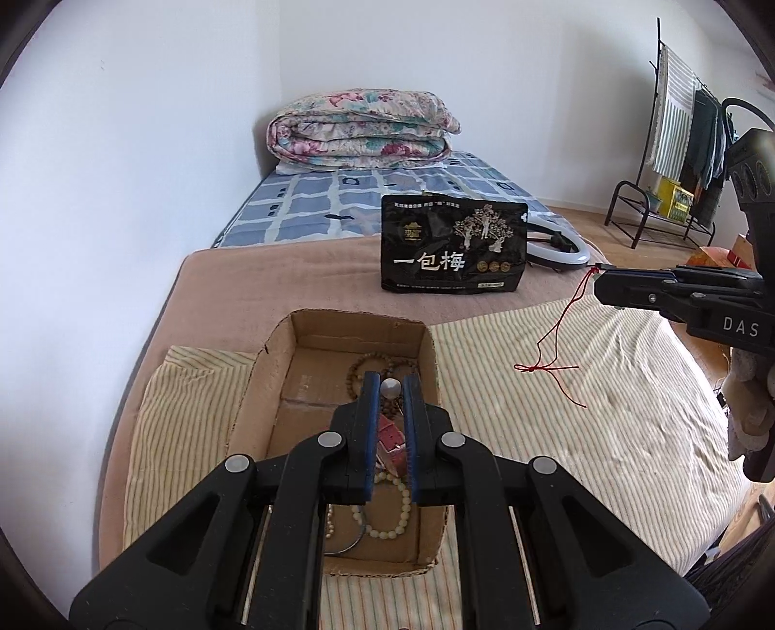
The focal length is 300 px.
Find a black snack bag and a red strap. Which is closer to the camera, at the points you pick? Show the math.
Black snack bag: pixel (453, 249), depth ≈ 45.2 cm
Red strap: pixel (392, 441), depth ≈ 23.0 cm
Compare the depths: 23.0 < 45.2
Answer: red strap
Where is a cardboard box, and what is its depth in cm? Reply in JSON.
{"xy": [271, 368], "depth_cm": 30.3}
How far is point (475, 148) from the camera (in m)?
1.516
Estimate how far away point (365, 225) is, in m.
0.674
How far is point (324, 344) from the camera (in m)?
0.363
